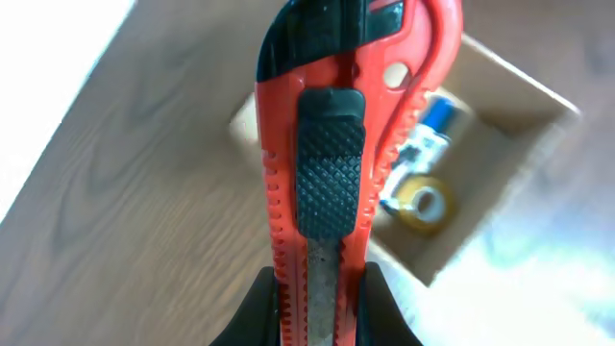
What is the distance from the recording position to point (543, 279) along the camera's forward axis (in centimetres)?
32.6

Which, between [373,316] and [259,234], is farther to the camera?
[259,234]

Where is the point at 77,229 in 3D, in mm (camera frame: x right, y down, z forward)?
(-316, 76, 421)

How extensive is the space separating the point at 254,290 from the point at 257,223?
0.310 m

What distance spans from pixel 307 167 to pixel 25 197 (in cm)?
55.0

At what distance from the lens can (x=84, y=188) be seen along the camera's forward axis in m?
0.425

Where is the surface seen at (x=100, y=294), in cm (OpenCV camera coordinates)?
(-27.6, 16.0, 40.7)

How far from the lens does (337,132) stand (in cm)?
6.1

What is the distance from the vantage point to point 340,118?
6.0 cm

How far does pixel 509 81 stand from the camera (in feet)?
0.865

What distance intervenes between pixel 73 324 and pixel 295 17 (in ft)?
1.717

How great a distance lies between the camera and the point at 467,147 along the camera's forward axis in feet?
1.131

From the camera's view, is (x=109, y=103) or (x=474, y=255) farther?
(x=109, y=103)

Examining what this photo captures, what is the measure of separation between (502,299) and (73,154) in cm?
56.9

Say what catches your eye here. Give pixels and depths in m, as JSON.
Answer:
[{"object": "red knife", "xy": [331, 144], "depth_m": 0.062}, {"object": "box", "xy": [508, 91], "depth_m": 0.276}]

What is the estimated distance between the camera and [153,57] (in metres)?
0.426

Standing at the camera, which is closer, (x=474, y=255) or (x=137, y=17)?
(x=474, y=255)

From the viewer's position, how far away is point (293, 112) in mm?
62
